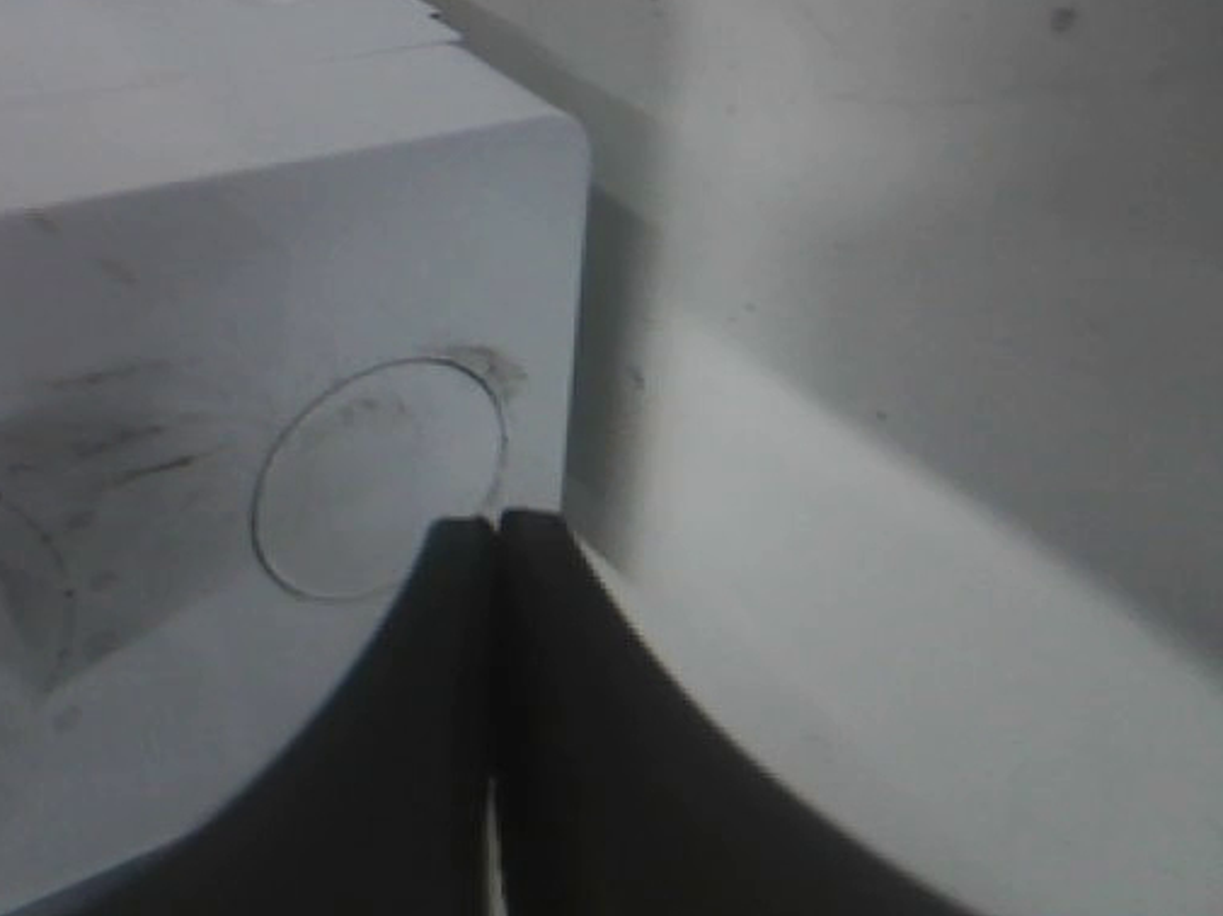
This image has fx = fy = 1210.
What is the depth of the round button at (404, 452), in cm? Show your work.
Actual size ≈ 3.5 cm
Opposite edges: (264, 569), (484, 386)
Size in pixels = √((484 − 264)² + (569 − 386)²) = 286 px
Distance from the camera = focal length × actual size ÷ size in pixels = 1210 × 3.5 ÷ 286 = 14.8 cm
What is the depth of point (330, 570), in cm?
15.4
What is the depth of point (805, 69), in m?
0.139
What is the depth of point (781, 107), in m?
0.144
